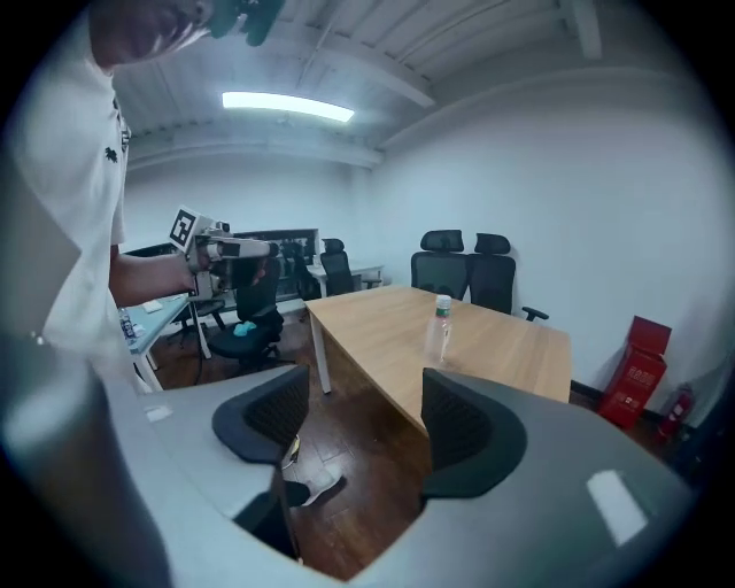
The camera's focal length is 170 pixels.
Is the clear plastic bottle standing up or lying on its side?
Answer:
Standing upright
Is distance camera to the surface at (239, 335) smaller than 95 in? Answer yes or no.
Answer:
yes
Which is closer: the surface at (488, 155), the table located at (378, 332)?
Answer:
the table located at (378, 332)
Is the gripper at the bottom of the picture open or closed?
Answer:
Open
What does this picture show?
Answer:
A wide-angle view of an office-like room with a wooden table holding a clear bottle, black mesh chairs, a red box by the wall, and a person in a white shirt on the left with a device on their arm.
